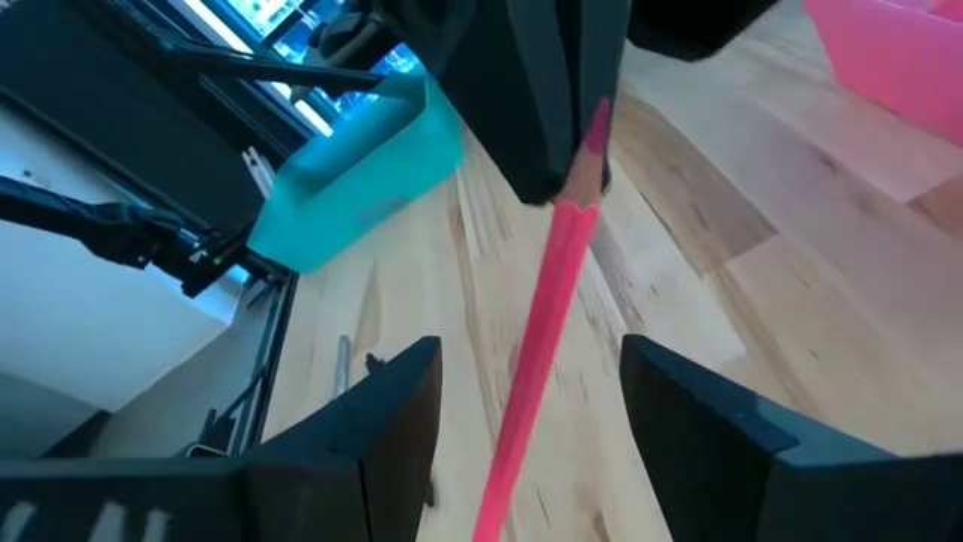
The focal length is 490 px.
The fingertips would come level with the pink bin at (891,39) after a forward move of 5.2 in.
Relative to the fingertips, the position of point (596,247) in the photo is higher.
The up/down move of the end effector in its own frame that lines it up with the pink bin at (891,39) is 3.0 in up.
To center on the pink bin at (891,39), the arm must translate right.
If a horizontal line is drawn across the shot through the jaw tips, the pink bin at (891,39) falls above it.
